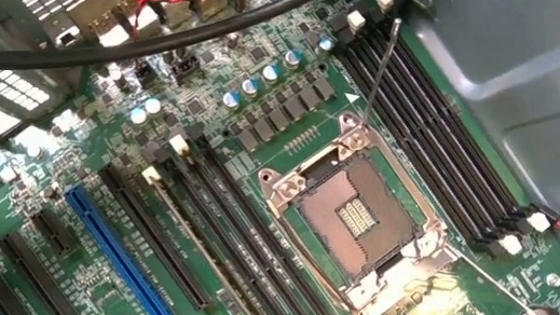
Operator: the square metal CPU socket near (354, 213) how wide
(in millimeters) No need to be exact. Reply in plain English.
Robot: The physical width of the square metal CPU socket near (354, 213) comes out to 48 millimeters.
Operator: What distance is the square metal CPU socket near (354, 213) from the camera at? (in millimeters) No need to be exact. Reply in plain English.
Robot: The depth of the square metal CPU socket near (354, 213) is 238 millimeters.
